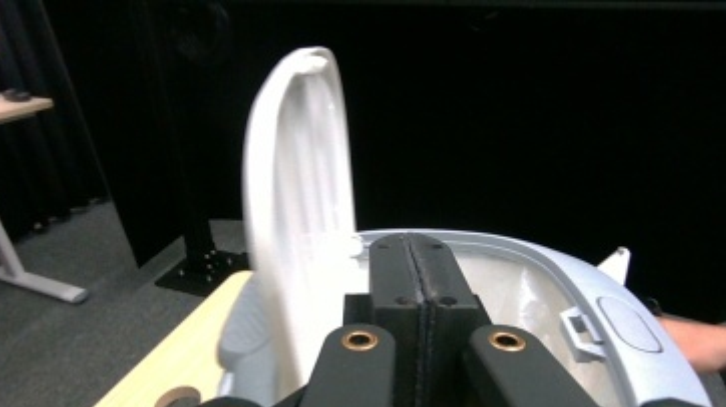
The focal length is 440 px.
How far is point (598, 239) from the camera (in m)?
1.33
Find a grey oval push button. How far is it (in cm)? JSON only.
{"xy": [628, 325], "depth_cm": 21.6}
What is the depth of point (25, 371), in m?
1.37
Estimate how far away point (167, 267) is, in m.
1.87
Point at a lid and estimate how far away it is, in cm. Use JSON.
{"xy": [317, 223], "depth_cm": 19.5}
